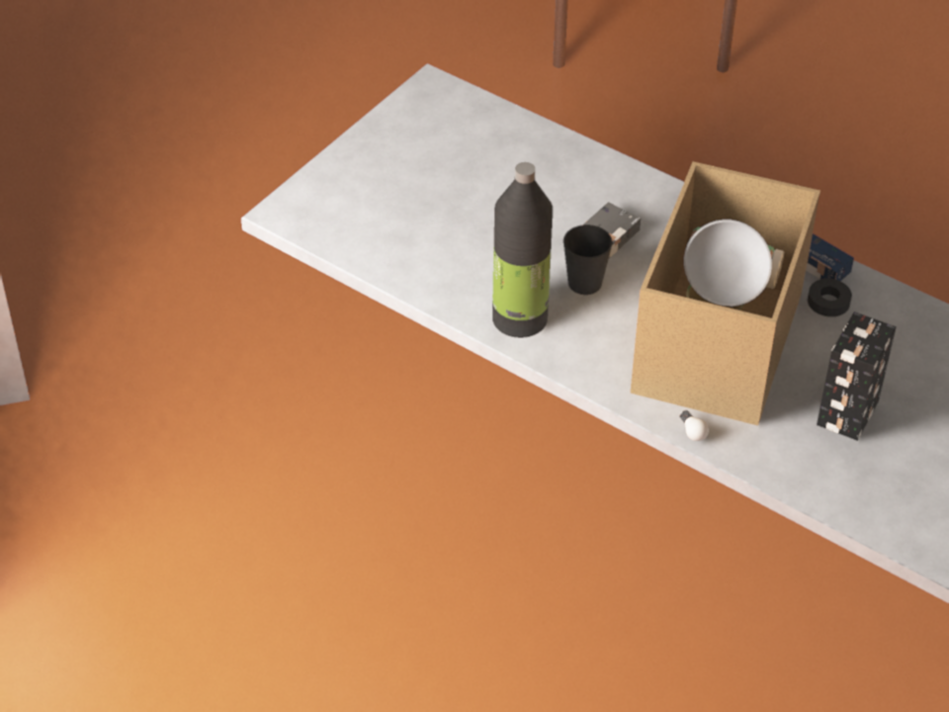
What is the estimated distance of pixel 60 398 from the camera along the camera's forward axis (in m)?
3.774

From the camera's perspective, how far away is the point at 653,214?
10.620ft

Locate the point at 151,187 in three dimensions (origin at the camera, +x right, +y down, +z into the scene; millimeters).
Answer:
(-699, -365, 4201)

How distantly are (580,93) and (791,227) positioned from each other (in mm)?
1500

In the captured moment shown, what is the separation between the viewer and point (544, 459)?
367.6 cm

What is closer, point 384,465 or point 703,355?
point 703,355

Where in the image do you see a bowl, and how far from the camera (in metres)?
(728, 262), 2.924 metres

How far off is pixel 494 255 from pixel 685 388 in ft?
1.154

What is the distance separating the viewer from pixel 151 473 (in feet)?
11.956

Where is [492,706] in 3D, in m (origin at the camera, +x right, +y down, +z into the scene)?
(0.031, 0.595, 3.294)

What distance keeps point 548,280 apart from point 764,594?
0.829 meters

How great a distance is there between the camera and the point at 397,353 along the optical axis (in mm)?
3864

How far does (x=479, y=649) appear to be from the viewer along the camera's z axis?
337.5 cm

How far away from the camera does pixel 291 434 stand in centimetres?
371.4

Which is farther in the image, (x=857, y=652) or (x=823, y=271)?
(x=857, y=652)

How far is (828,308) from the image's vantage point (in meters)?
3.060

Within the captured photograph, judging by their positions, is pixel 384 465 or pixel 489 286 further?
pixel 384 465

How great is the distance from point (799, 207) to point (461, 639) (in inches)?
38.68

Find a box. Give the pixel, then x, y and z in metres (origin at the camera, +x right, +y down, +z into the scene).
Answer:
(855, 375), at (0.551, 0.028, 2.805)
